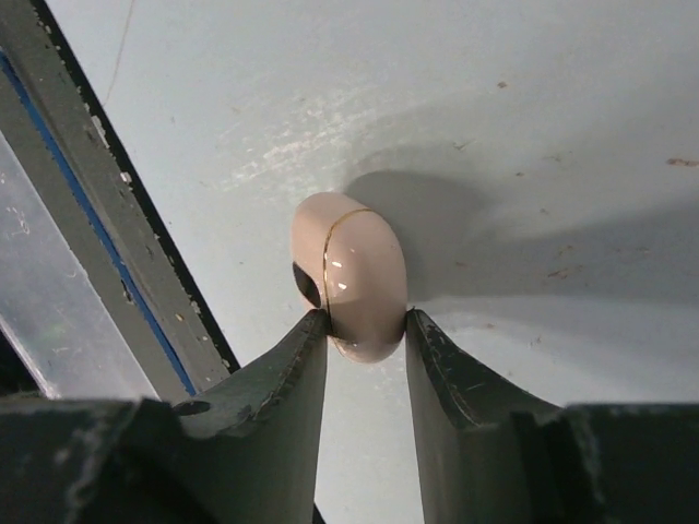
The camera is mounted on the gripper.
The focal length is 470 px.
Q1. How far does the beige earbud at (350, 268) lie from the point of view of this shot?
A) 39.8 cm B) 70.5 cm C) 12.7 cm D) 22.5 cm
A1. C

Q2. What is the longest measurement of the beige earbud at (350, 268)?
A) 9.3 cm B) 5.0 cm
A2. B

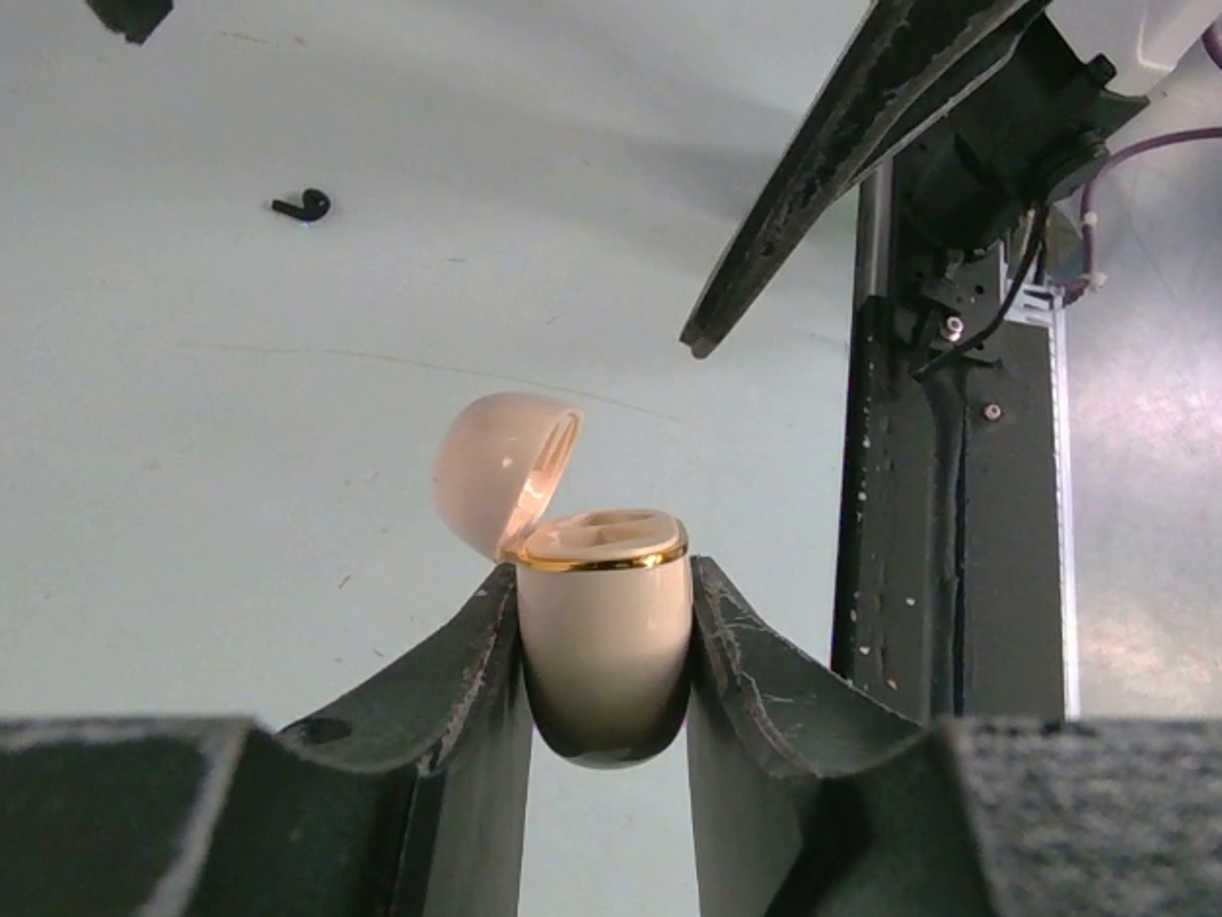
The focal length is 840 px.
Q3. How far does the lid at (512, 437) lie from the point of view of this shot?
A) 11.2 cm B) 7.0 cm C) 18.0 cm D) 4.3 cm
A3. A

